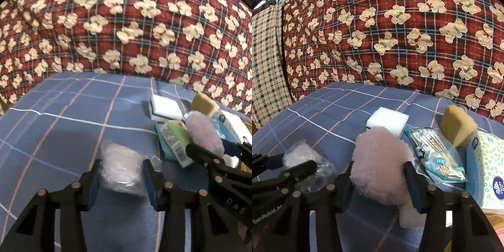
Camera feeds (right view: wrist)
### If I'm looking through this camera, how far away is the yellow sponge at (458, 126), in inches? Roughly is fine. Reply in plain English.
The z-distance from the camera to the yellow sponge at (458, 126) is 6 in.

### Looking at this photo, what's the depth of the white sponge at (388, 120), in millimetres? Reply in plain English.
The depth of the white sponge at (388, 120) is 196 mm.

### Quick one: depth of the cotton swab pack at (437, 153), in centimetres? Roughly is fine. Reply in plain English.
In camera coordinates, the cotton swab pack at (437, 153) has a depth of 14 cm.

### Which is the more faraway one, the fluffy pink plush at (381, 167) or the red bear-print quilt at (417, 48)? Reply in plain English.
Between the fluffy pink plush at (381, 167) and the red bear-print quilt at (417, 48), the more distant from the lens is the red bear-print quilt.

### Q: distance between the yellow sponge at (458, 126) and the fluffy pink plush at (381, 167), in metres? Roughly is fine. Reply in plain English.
The 3D distance between the yellow sponge at (458, 126) and the fluffy pink plush at (381, 167) comes to 0.15 m.

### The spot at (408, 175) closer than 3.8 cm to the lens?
No

